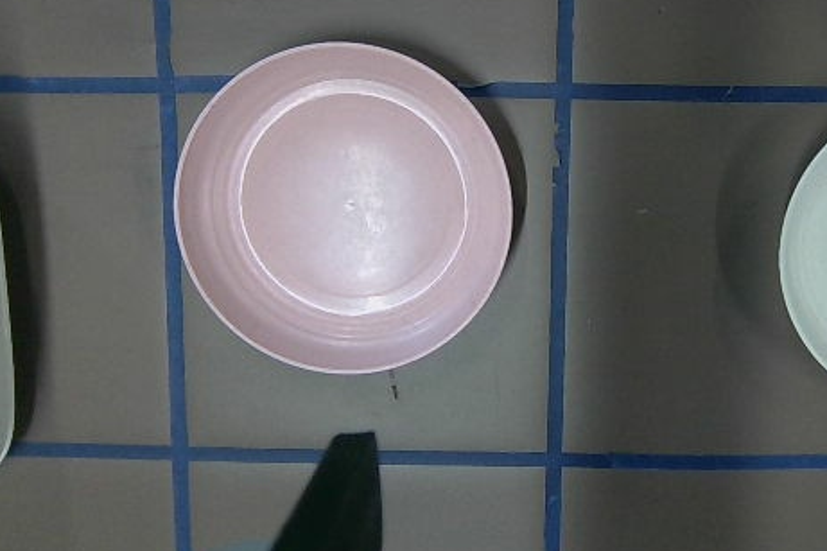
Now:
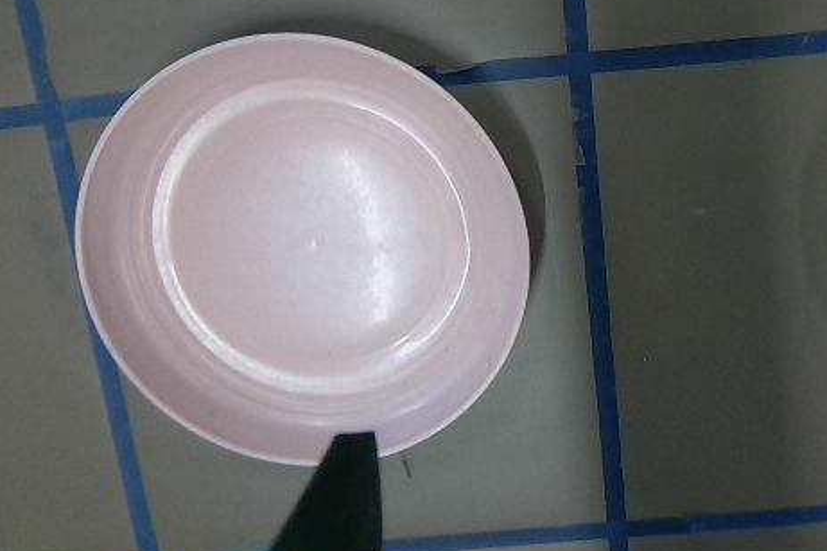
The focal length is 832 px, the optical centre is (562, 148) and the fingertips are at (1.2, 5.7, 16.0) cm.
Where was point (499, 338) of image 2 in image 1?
[480, 290]
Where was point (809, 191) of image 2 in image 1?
[723, 204]
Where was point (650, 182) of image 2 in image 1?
[606, 185]
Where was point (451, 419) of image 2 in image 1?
[435, 347]
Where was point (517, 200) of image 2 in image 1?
[508, 187]
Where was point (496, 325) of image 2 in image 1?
[479, 280]
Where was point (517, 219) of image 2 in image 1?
[505, 202]
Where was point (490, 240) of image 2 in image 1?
[483, 215]
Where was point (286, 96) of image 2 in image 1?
[346, 90]
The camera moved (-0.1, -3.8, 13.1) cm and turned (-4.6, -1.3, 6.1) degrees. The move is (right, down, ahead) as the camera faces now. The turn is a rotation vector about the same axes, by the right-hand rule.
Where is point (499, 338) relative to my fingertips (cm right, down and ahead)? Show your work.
Same point in image 1: (480, 290)
Lens distortion: small
Without the rotation = (480, 290) rotated by (4.6, 1.3, -6.1) degrees = (512, 229)
Shift in y = 229 - 338 = -109 px
Pixels from centre = 229 - 148 = 81 px
Depth = (focal length × move down - pixels from centre × move ahead) / shift = (832 × (-3.8) - 81 × 13.1) / (-109) = (-3161.6 - 1061.1) / (-109) = -4222.7 / (-109) = 38.7 cm
Right of the camera = (x - centre x) × depth / focal length = (499 - 562) × 38.7 / 832 = -2.9 cm
Down from the camera = (y - centre y) × depth / focal length = (338 - 148) × 38.7 / 832 = 8.8 cm
From the fingertips = (right, down, depth) - fingertips = (-2.9, 8.8, 38.7) - (1.2, 5.7, 16.0) = (-4.1, 3.1, 22.7) cm
Between the fingers? no
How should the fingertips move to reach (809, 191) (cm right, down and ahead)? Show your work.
Same point in image 1: (723, 204)
Lens distortion: small
Without the rotation = (723, 204) rotated by (4.6, 1.3, -6.1) degrees = (744, 119)
Shift in y = 119 - 191 = -72 px
Pixels from centre = 119 - 148 = -29 px
Depth = (focal length × move down - pixels from centre × move ahead) / shift = (832 × (-3.8) - (-29) × 13.1) / (-72) = (-3161.6 - (-379.9)) / (-72) = -2781.7 / (-72) = 38.6 cm
Right of the camera = (x - centre x) × depth / focal length = (809 - 562) × 38.6 / 832 = 11.5 cm
Down from the camera = (y - centre y) × depth / focal length = (191 - 148) × 38.6 / 832 = 2.0 cm
From the fingertips = (right, down, depth) - fingertips = (11.5, 2.0, 38.6) - (1.2, 5.7, 16.0) = (10.3, -3.7, 22.6) cm
Between the fingers? no
